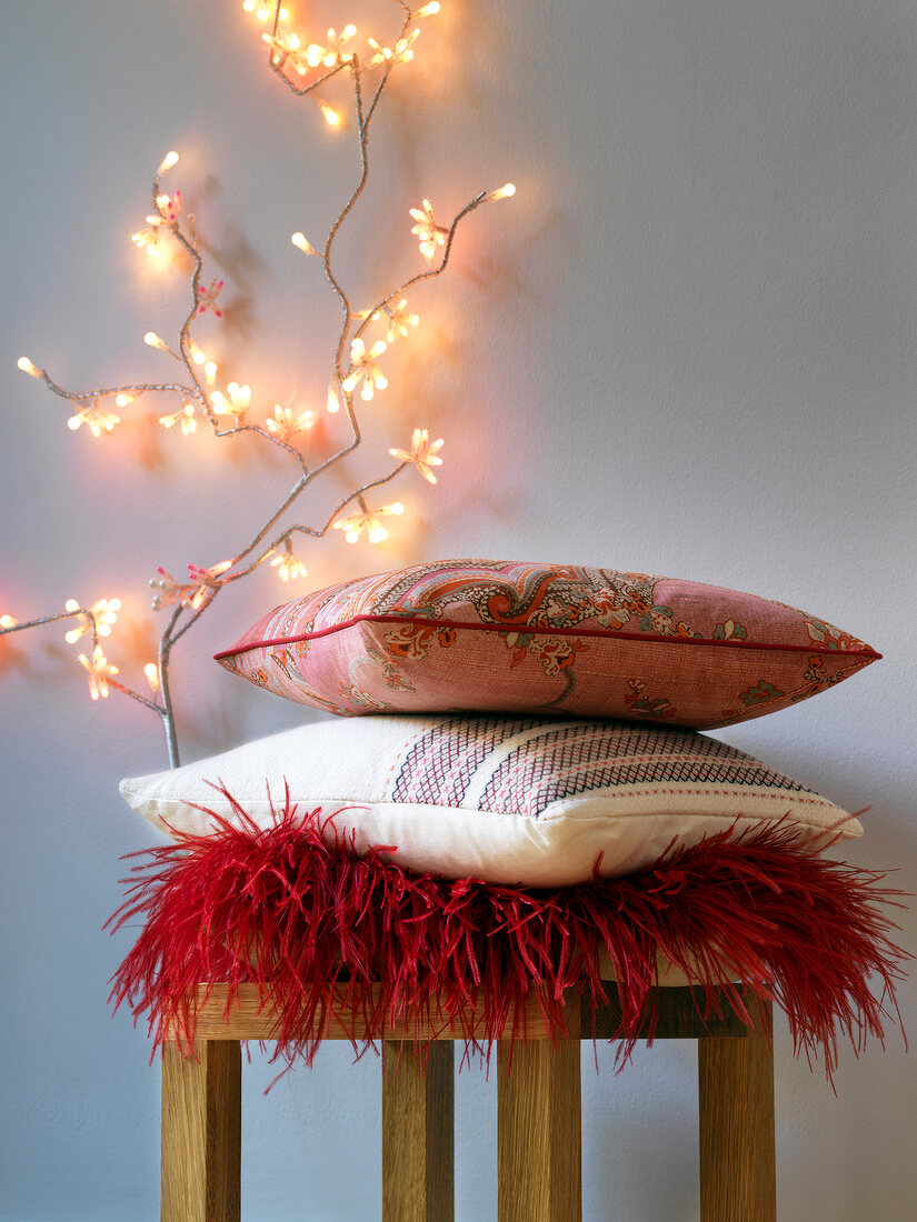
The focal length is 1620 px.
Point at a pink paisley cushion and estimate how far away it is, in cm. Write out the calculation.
Position in the image: (545, 648)
Edge pixels: (221, 652), (871, 652)
Size in pixels = 871 - 221 = 650 px
Actual size: about 52.0 cm
Depth = focal length * actual size / size in pixels = 1620 * 52.0 / 650 = 129.6 cm
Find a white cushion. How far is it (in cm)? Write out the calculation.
Position in the image: (494, 794)
Edge pixels: (121, 782), (860, 831)
Size in pixels = sqrt((860 - 121)^2 + (831 - 782)^2) = 741 px
Actual size: about 57.3 cm
Depth = focal length * actual size / size in pixels = 1620 * 57.3 / 741 = 125.3 cm
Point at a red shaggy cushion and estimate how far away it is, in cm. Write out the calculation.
Position in the image: (501, 938)
Edge pixels: (117, 925), (905, 955)
Size in pixels = sqrt((905 - 117)^2 + (955 - 925)^2) = 789 px
Actual size: about 60.4 cm
Depth = focal length * actual size / size in pixels = 1620 * 60.4 / 789 = 124.0 cm
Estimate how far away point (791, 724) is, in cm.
176.3
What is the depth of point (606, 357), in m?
1.84
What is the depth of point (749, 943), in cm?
122.5
